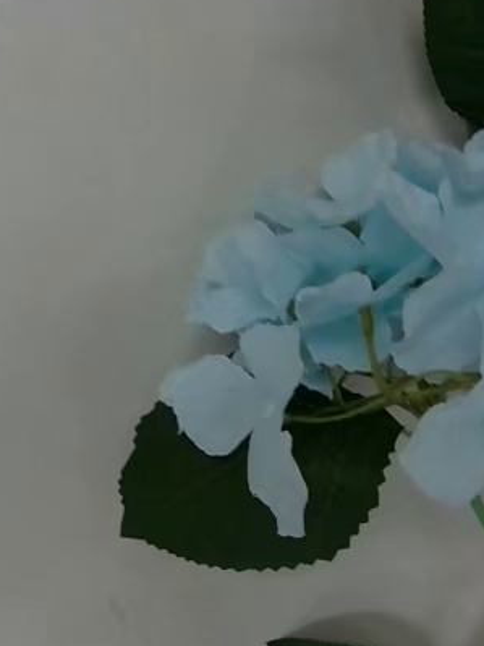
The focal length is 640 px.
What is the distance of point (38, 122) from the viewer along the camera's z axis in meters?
0.227

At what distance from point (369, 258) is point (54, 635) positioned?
0.627 feet

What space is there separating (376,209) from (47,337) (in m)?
0.128

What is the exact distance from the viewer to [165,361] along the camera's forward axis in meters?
0.243

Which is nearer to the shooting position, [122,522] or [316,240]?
[316,240]

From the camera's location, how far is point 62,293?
234mm

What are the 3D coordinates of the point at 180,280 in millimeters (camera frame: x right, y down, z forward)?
(-23, -16, 241)

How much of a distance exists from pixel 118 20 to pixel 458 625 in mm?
285

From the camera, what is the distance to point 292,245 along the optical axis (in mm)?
194

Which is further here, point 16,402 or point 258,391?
point 16,402

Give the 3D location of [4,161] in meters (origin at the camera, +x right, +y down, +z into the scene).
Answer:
(-0.085, -0.058, 0.226)

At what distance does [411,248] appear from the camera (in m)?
0.179

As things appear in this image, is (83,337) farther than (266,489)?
Yes

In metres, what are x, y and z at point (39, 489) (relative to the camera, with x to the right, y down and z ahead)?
(-0.078, 0.064, 0.240)

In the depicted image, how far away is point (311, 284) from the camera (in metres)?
0.195

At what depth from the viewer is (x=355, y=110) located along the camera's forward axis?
0.810 ft

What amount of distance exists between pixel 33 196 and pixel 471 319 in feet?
0.509

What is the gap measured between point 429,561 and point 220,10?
0.780 feet

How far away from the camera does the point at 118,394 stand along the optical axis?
24.1 centimetres

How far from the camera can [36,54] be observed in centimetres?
22.5

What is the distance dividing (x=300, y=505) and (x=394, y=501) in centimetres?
9.4
